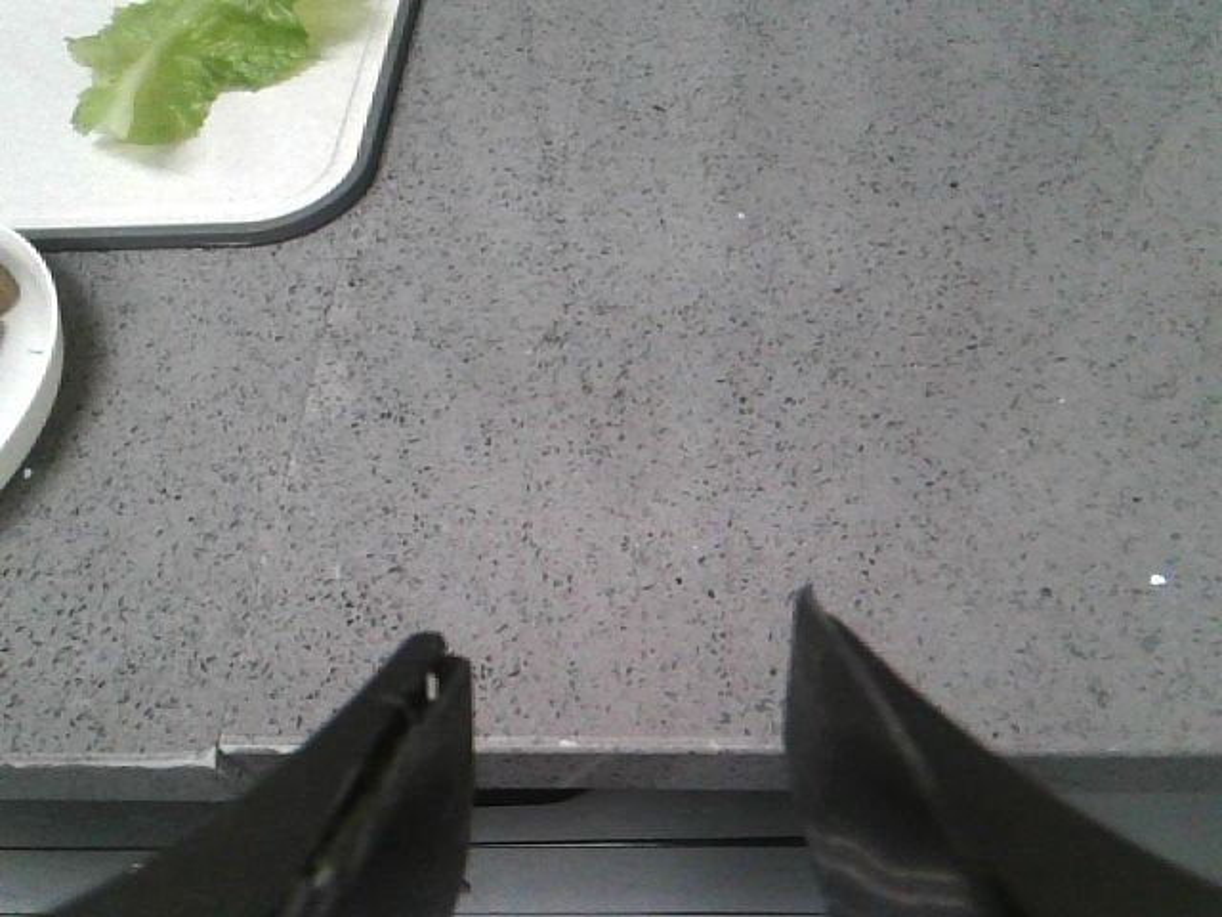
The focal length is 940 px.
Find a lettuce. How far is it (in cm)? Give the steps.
Pixel: (167, 56)
Edges: (92, 72), (293, 72)
Apparent span = 293 - 92 = 201 px
Physical span ≈ 8.5 cm
Distance from the camera = focal length * physical span / apparent span = 940 * 8.5 / 201 = 39.8 cm
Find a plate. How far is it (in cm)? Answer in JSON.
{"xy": [31, 342], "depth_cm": 33.4}
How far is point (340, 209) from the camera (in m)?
0.377
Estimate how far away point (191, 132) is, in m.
0.405
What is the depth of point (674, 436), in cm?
30.7
